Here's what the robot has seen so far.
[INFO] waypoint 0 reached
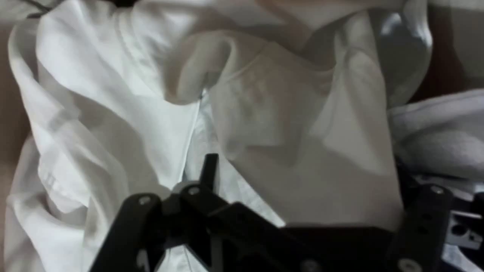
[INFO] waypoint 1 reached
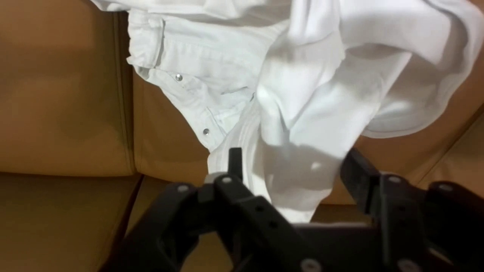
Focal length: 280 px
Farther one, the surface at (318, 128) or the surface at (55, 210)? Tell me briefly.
The farther one is the surface at (55, 210).
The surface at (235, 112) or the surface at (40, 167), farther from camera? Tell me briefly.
The more distant is the surface at (40, 167).
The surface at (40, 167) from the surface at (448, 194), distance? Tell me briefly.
They're about 59.8 cm apart.
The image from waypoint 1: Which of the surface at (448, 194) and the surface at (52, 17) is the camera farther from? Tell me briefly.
I think the surface at (52, 17).
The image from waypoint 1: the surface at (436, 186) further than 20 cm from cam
no
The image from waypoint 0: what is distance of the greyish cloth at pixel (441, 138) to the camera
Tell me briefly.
I'd estimate 12.6 cm.
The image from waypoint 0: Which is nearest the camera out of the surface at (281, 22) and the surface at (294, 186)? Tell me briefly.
The surface at (294, 186) is nearer.
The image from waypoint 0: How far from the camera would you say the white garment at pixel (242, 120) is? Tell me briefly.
Depth: 14.3 cm.
